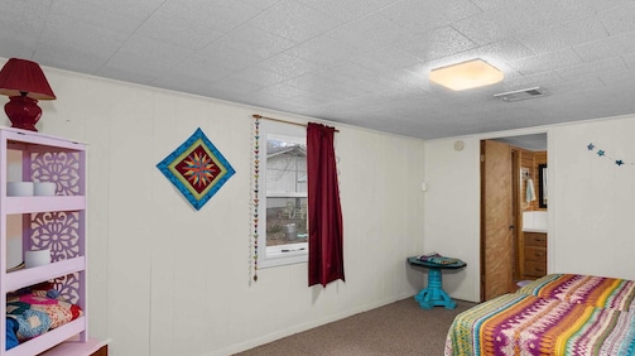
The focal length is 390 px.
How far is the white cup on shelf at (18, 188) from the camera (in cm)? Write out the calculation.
Opposite edges: (6, 189), (33, 189)
Real size ≈ 13.7 cm
Size in pixels = 33 − 6 = 27 px
Distance from the camera = focal length × real size ÷ size in pixels = 390 × 13.7 ÷ 27 = 197.9 cm
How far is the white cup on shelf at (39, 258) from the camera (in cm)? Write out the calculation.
Opposite edges: (24, 260), (51, 257)
Real size ≈ 14.6 cm
Size in pixels = √((51 − 24)² + (260 − 257)²) = 27 px
Distance from the camera = focal length × real size ÷ size in pixels = 390 × 14.6 ÷ 27 = 210.9 cm
